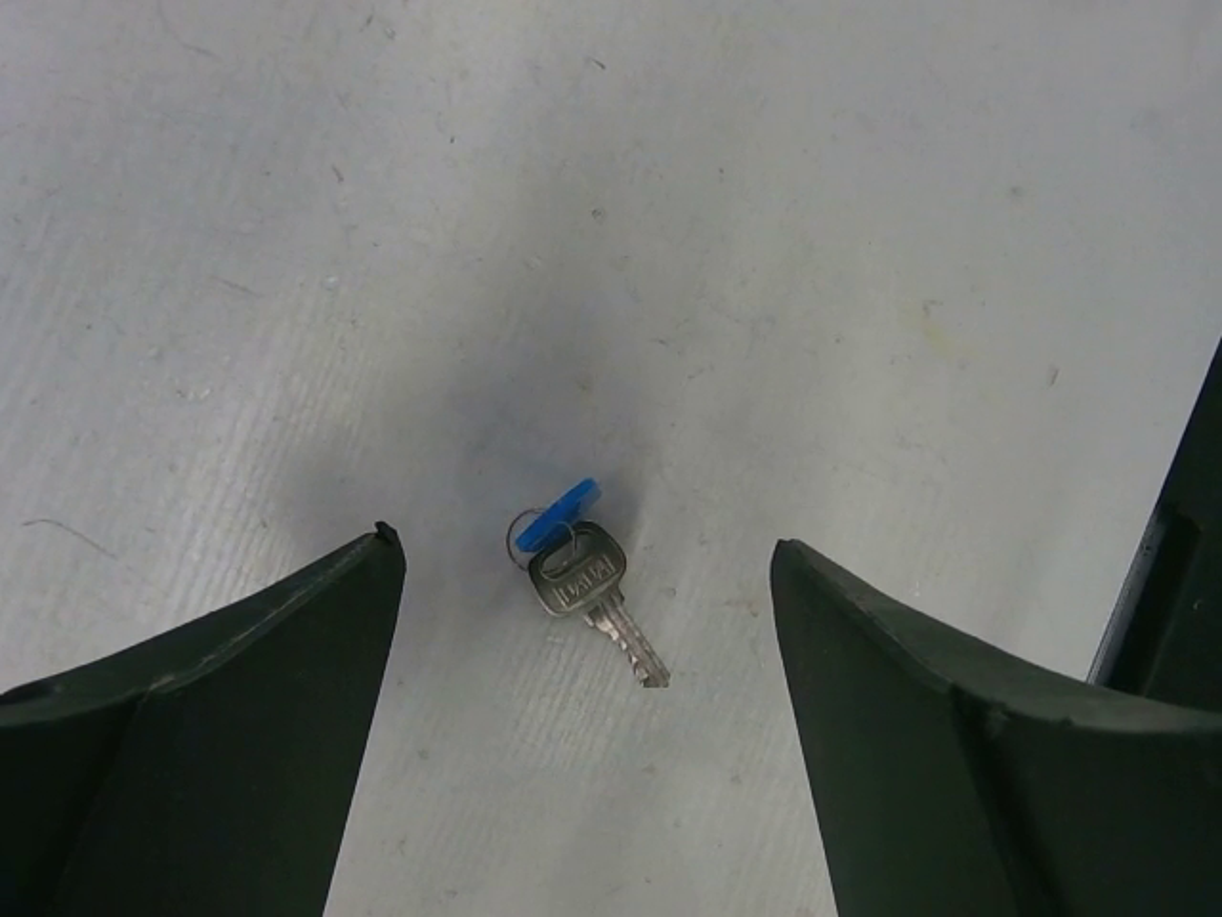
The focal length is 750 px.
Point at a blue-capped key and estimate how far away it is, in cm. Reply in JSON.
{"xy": [554, 524], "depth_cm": 19.4}
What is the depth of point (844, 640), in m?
0.10
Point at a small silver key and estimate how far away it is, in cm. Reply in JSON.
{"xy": [579, 572], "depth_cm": 19.8}
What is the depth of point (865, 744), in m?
0.09
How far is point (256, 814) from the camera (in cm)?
9.1
